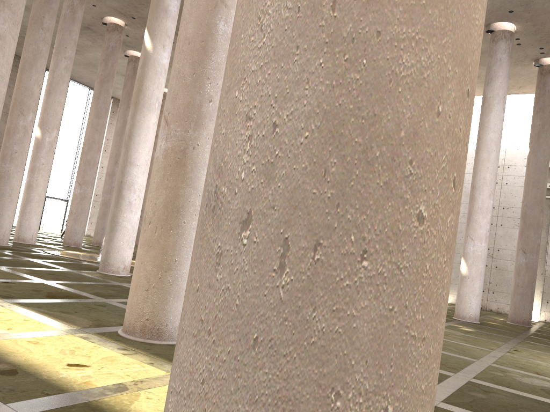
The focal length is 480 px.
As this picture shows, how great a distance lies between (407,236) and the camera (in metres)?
1.18

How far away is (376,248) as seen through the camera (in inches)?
45.1

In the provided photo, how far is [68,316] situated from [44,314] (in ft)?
1.00

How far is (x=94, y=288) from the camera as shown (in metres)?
9.56

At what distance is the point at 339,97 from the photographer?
1.17 m

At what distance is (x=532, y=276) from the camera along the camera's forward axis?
18.1 m

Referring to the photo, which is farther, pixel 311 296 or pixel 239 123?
pixel 239 123

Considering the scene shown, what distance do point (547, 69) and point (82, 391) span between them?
2064cm

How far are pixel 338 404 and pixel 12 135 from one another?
57.4ft

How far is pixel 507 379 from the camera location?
7160 millimetres

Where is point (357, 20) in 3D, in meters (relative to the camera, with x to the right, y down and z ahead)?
(0.21, -0.46, 1.18)

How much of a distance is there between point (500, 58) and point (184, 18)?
1413 cm

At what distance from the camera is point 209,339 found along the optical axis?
1220 mm

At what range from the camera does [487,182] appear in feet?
53.6

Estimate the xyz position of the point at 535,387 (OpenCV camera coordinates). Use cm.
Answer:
(377, 264, 690)

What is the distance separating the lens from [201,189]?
614 centimetres

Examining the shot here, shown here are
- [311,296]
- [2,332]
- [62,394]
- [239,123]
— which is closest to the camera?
[311,296]

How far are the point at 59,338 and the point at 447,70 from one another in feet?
17.3

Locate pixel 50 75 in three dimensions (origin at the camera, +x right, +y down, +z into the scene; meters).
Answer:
(-8.89, -5.17, 18.84)

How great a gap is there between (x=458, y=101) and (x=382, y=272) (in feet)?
1.71

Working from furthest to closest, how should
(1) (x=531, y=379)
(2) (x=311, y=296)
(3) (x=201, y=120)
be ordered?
(1) (x=531, y=379) → (3) (x=201, y=120) → (2) (x=311, y=296)

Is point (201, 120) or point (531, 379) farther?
point (531, 379)

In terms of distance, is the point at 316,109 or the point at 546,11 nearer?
the point at 316,109
